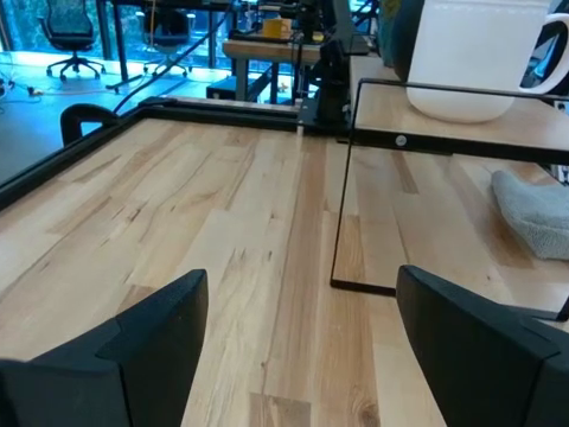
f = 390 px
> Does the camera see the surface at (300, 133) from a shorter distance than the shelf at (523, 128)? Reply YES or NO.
NO
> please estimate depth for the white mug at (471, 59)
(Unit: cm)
29.4 centimetres
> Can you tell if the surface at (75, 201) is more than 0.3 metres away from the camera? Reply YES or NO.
YES
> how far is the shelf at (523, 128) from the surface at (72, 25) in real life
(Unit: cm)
483.3 centimetres
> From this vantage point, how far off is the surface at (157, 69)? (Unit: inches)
163.1 inches
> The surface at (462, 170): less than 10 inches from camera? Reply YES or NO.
NO
